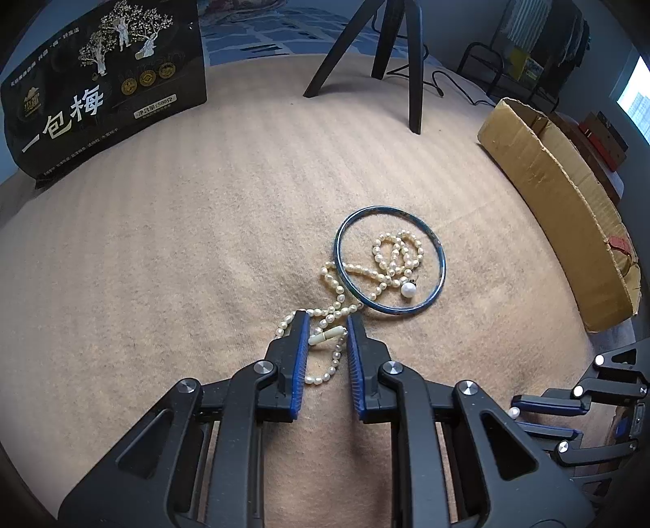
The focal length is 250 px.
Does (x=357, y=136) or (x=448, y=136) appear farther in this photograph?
(x=448, y=136)

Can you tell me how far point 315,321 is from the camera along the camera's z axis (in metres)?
0.119

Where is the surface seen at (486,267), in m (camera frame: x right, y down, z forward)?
(0.111, 0.008, 0.148)

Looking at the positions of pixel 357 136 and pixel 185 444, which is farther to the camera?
pixel 357 136

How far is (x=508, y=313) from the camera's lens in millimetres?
133

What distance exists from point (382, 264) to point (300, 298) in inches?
1.92

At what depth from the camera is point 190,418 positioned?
0.053 meters

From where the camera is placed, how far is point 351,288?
4.92 inches

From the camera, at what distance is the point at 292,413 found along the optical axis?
0.065 metres

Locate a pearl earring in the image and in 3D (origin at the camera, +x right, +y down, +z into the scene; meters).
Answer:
(408, 289), at (0.044, 0.018, 0.129)

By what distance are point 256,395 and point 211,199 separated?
123 mm

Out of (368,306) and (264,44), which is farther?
(264,44)

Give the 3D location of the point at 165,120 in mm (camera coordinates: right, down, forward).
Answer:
(-159, -136, 184)

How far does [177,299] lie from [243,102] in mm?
197

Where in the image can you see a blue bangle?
(440, 260)

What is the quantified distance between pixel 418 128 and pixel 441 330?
0.195 meters

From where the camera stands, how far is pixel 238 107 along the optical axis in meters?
0.199

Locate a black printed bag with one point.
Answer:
(101,89)

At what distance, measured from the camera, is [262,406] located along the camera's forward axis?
0.065 metres

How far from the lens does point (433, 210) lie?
164 millimetres

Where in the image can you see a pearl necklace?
(382, 260)
